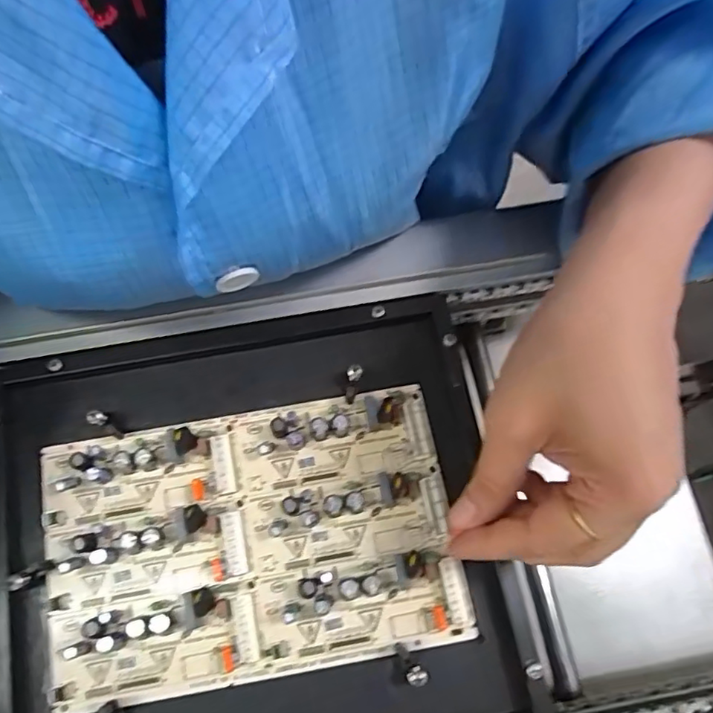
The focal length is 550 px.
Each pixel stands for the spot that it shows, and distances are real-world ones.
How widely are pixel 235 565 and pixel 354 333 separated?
0.14m

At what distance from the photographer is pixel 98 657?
25.2 cm

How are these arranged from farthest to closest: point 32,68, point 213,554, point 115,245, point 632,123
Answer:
point 213,554 > point 632,123 > point 115,245 > point 32,68

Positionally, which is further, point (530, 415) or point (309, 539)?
point (309, 539)

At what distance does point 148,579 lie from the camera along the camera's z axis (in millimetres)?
266

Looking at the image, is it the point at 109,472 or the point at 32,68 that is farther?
the point at 109,472

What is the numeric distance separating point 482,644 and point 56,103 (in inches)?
11.34

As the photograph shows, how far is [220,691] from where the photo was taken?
9.83 inches

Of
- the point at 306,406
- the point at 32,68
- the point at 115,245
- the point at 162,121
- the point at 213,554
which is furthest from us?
the point at 306,406

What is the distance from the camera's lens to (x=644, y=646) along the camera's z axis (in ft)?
1.23

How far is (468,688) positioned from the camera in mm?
259

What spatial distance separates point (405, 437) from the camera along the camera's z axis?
0.991ft

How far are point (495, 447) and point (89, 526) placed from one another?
212mm

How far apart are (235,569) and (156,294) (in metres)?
0.14

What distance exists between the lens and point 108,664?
0.823ft

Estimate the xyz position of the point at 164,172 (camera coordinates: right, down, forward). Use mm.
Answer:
(-69, -64, 202)

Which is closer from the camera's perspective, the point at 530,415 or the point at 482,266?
the point at 530,415

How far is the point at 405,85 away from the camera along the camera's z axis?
228 millimetres

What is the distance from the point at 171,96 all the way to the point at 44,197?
65 mm

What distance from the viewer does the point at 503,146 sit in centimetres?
32.2

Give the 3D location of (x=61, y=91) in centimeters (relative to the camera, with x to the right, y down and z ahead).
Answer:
(-9.1, -8.0, 17.3)

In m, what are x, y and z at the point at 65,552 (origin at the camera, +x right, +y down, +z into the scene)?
(-0.153, 0.103, 0.270)

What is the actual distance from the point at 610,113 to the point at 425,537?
0.21 meters
